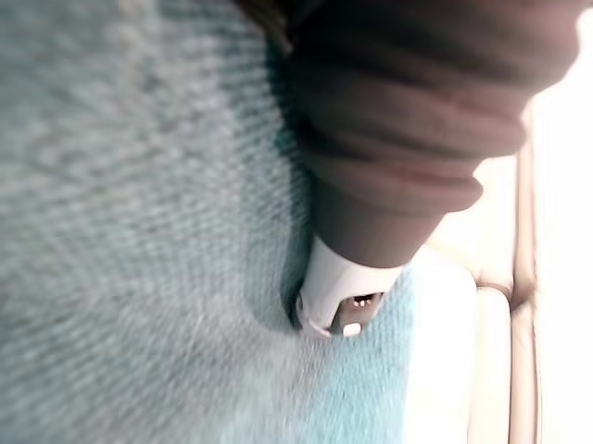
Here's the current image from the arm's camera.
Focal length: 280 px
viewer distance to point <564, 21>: 0.047 m
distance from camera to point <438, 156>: 0.072 m
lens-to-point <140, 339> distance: 0.068 m
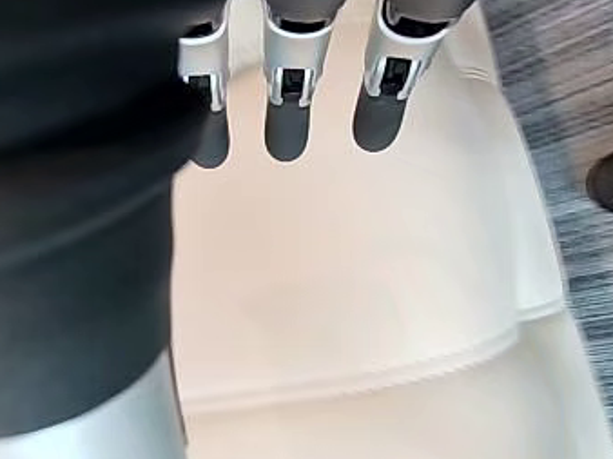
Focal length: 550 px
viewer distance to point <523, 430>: 0.325 m
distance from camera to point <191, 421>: 0.302 m
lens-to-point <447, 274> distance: 0.314 m
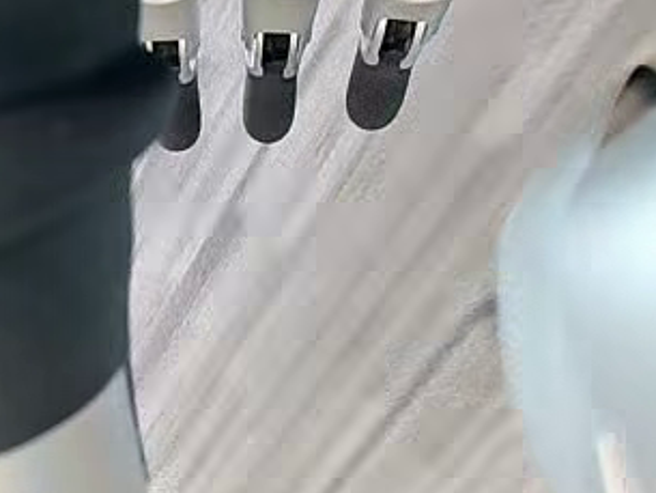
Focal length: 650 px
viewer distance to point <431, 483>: 0.627 m
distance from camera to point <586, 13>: 0.534 m
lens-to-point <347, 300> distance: 0.657 m
